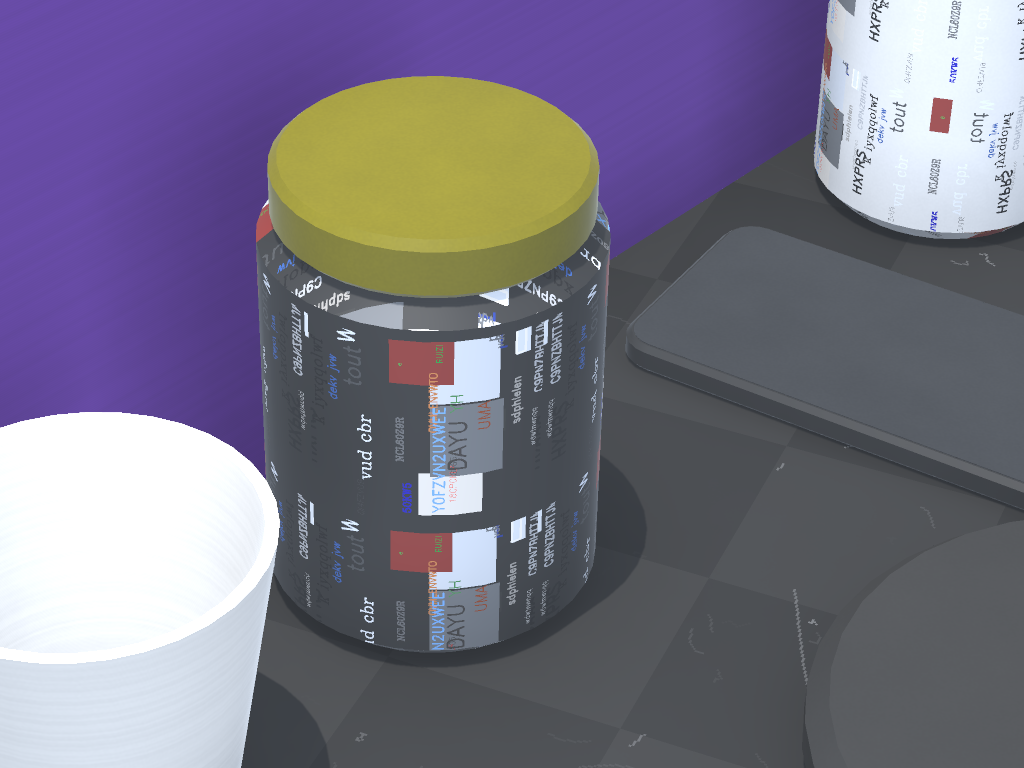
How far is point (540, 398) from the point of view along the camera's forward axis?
23.75 inches

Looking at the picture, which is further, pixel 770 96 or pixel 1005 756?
pixel 770 96

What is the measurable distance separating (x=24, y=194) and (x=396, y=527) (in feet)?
0.365

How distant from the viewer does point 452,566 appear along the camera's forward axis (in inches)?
24.46

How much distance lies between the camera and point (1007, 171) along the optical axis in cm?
77.7

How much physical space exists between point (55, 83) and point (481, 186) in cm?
9.4

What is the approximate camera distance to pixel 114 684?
0.530 meters

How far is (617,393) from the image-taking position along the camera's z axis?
0.730 m

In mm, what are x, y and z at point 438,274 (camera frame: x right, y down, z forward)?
(-16, -23, 578)

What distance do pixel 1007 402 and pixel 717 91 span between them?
5.36 inches

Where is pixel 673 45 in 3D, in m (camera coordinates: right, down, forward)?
(0.045, -0.095, 0.762)

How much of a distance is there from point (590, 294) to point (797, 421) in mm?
132

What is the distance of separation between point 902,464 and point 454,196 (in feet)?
0.572

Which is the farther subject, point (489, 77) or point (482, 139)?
point (489, 77)

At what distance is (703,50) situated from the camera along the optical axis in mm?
775

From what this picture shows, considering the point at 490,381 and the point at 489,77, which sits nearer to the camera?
the point at 490,381

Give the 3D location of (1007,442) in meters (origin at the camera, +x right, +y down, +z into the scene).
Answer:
(0.128, 0.015, 0.702)

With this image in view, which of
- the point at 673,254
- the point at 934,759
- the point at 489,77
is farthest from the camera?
the point at 673,254

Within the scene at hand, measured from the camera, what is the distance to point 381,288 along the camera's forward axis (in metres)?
0.582

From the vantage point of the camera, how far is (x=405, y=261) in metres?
0.576

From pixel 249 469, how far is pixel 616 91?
0.218m

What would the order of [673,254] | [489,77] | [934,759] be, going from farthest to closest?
1. [673,254]
2. [489,77]
3. [934,759]

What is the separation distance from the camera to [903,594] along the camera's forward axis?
0.637m
